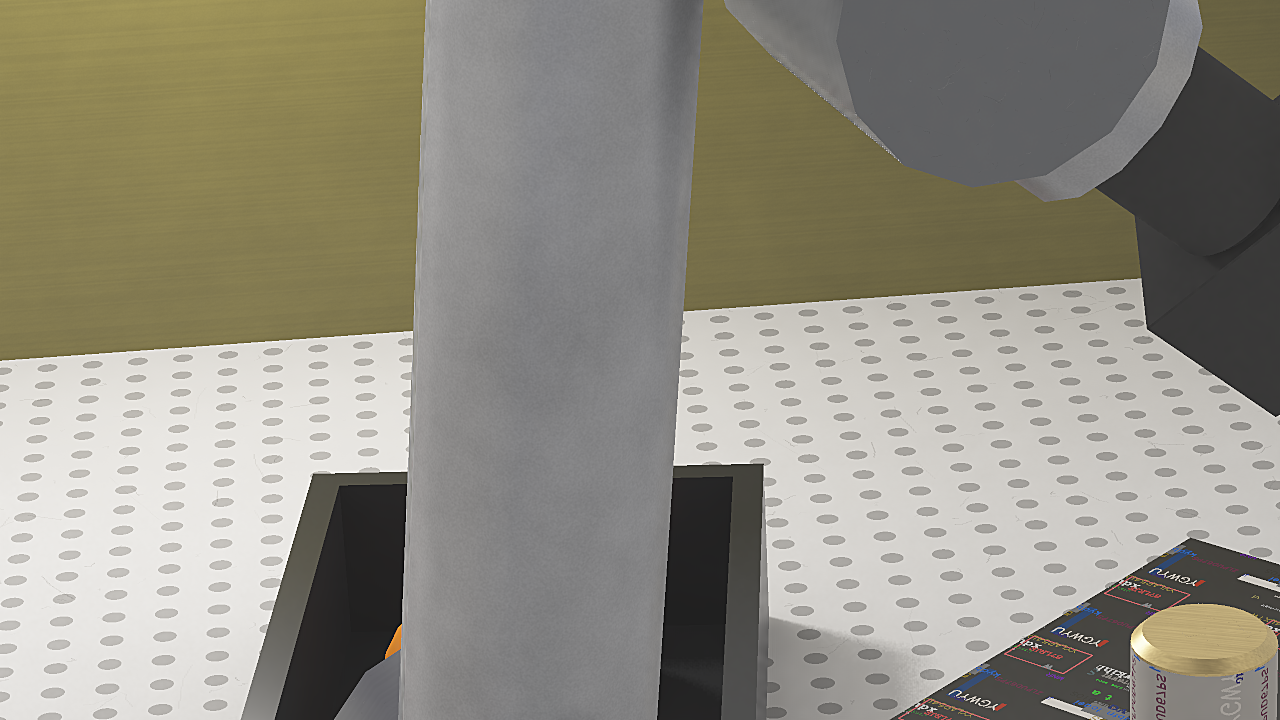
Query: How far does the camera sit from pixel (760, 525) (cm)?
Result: approximately 164 centimetres
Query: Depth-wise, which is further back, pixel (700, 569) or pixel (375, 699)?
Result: pixel (700, 569)
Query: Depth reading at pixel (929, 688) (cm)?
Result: approximately 166 centimetres
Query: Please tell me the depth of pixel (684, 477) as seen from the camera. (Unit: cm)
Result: approximately 169 centimetres
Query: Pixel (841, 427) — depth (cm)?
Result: approximately 192 centimetres
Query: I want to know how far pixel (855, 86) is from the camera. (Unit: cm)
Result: approximately 105 centimetres
